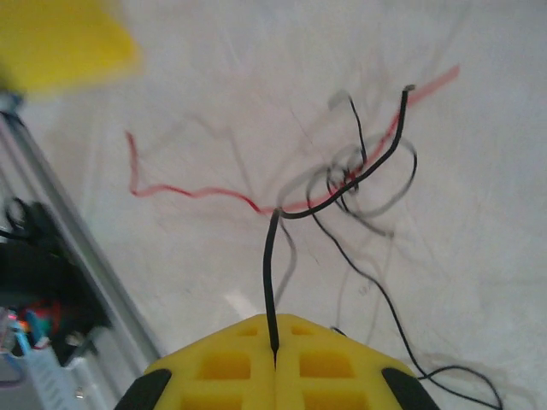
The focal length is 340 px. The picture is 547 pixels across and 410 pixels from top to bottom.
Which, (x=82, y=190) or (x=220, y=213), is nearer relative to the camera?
(x=220, y=213)

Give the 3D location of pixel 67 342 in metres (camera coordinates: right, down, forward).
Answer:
(-0.201, 0.135, 0.330)

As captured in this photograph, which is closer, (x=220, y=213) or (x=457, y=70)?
(x=457, y=70)

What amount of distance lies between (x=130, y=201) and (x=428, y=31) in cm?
31.3

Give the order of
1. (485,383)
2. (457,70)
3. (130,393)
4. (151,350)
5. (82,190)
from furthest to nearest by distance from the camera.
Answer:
(82,190), (151,350), (457,70), (485,383), (130,393)

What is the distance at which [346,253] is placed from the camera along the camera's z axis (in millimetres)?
247

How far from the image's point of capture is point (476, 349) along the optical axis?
0.664 feet

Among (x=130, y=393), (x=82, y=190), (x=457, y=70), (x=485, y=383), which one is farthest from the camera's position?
(x=82, y=190)

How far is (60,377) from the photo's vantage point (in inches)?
13.36

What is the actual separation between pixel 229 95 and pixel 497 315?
0.911 ft

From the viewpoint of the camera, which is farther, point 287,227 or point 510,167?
point 287,227

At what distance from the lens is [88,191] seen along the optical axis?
38.3 cm

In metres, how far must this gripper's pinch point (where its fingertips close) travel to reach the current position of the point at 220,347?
0.024

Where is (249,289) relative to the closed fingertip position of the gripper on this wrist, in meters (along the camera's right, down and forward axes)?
(-0.017, 0.032, 0.181)

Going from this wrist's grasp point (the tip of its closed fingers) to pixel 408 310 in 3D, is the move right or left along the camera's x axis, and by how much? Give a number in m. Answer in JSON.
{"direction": "right", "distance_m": 0.091}

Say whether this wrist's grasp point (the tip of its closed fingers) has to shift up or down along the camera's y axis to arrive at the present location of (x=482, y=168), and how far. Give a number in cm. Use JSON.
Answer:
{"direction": "up", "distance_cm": 6.0}

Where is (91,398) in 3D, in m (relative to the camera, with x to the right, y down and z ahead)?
(-0.170, 0.184, 0.317)

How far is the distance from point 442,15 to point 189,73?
0.786ft

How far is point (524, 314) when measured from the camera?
19.6 cm

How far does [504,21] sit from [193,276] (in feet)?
1.015

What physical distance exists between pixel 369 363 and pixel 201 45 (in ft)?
1.202

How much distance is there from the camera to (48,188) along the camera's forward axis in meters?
0.417

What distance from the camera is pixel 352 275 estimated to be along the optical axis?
24.2 centimetres

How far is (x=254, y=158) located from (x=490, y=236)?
7.36 inches

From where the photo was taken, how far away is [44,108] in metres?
0.459

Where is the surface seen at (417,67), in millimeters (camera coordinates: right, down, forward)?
(113, -106, 254)

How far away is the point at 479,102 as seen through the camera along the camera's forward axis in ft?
0.758
